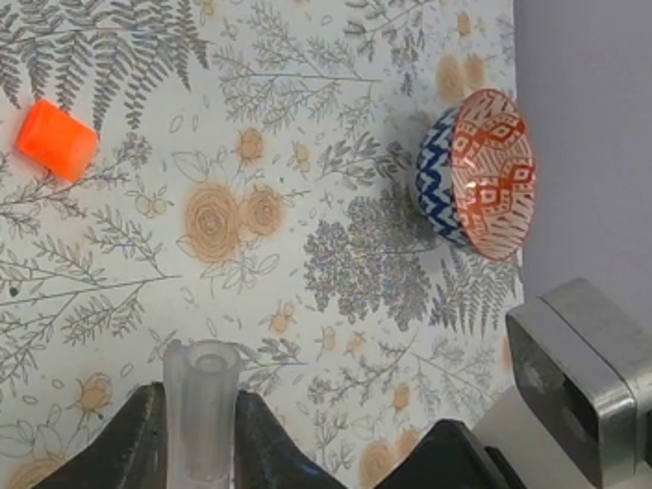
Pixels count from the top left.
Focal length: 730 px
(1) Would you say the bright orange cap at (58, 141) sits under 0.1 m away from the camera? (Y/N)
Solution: N
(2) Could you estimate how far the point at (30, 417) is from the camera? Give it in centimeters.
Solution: 30.7 cm
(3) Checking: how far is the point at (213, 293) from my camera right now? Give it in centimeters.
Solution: 39.8 cm
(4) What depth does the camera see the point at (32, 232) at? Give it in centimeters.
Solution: 31.5 cm
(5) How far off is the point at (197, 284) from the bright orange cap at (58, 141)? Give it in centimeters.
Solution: 11.2 cm
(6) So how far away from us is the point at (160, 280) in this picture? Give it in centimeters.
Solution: 37.0 cm
